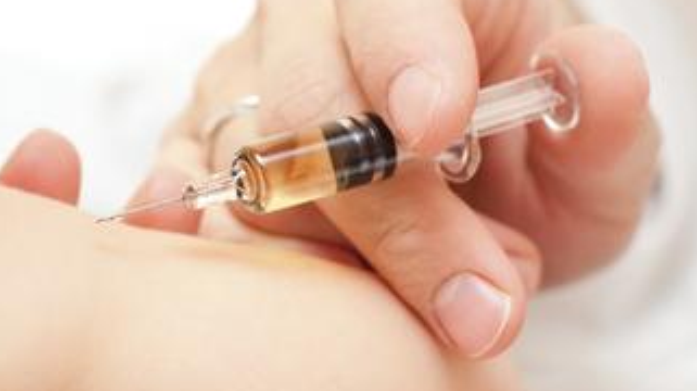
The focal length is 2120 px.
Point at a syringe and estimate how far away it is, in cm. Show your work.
Pixel: (374, 150)
Endpoints: (100, 220), (578, 94)
Span in pixels = √((578 − 100)² + (220 − 94)²) = 494 px
Physical span ≈ 8.1 cm
Depth = focal length × physical span ÷ span in pixels = 2120 × 8.1 ÷ 494 = 34.8 cm
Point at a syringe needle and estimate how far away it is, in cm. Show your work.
Pixel: (189, 196)
Endpoints: (96, 220), (239, 183)
Span in pixels = √((239 − 96)² + (220 − 183)²) = 148 px
Physical span ≈ 2.5 cm
Depth = focal length × physical span ÷ span in pixels = 2120 × 2.5 ÷ 148 = 35.8 cm
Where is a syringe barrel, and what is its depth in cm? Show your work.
Pixel: (313, 164)
Endpoints: (239, 183), (394, 142)
Span in pixels = √((394 − 239)² + (183 − 142)²) = 160 px
Physical span ≈ 2.6 cm
Depth = focal length × physical span ÷ span in pixels = 2120 × 2.6 ÷ 160 = 34.5 cm
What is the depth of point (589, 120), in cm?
36.6
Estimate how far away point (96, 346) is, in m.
0.329
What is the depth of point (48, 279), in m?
0.328
